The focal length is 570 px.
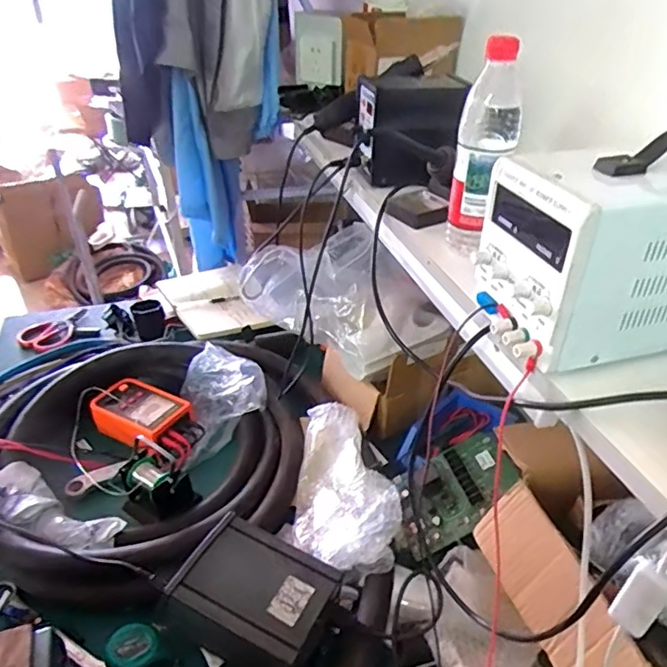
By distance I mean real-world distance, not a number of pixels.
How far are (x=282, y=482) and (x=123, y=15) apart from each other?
3.464 feet

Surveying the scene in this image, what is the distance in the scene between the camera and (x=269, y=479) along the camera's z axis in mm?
910

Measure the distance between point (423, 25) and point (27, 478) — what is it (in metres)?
1.080

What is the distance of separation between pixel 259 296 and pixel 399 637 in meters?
0.654

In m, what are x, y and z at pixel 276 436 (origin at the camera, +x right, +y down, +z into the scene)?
(-0.099, 0.181, 0.986)

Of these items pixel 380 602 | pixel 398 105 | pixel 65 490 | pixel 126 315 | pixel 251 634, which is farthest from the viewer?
pixel 126 315

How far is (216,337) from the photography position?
4.098 feet

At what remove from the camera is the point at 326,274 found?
101.7 centimetres

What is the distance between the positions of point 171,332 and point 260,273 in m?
0.418

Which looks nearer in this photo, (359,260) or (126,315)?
(359,260)

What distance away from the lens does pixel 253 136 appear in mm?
1494

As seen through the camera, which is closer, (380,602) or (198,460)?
(380,602)

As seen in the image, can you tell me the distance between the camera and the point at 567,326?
45.2 cm

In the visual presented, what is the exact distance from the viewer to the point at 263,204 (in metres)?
1.842

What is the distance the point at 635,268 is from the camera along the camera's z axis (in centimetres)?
44.3

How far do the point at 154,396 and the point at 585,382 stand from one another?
810mm

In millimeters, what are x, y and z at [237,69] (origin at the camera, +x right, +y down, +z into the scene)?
(-207, -571, 1290)

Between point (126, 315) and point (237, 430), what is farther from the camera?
point (126, 315)

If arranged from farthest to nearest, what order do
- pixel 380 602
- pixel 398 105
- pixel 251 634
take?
1. pixel 398 105
2. pixel 380 602
3. pixel 251 634

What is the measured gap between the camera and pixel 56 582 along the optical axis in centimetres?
76.5

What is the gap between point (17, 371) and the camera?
1.188 meters

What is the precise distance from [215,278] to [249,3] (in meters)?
0.624

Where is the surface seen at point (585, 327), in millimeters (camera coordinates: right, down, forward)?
(205, -4, 460)
